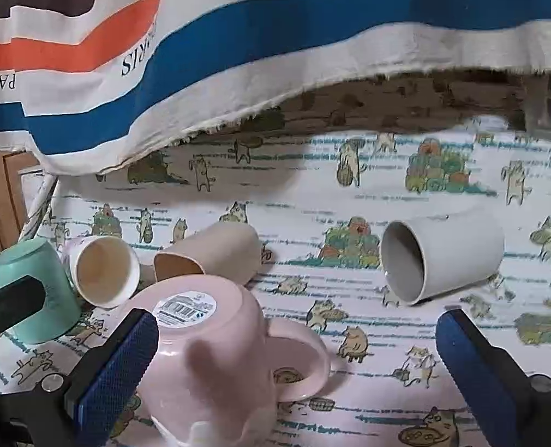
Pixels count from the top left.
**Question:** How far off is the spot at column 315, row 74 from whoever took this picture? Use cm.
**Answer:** approximately 32.5 cm

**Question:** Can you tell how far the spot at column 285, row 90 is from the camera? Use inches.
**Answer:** approximately 12.3 in

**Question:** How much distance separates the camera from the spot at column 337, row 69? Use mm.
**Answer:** approximately 317 mm

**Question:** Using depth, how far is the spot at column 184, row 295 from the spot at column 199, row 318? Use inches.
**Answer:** approximately 1.0 in

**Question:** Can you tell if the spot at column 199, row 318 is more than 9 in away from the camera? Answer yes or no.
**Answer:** no

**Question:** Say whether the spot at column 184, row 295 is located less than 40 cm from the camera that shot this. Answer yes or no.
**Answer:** yes

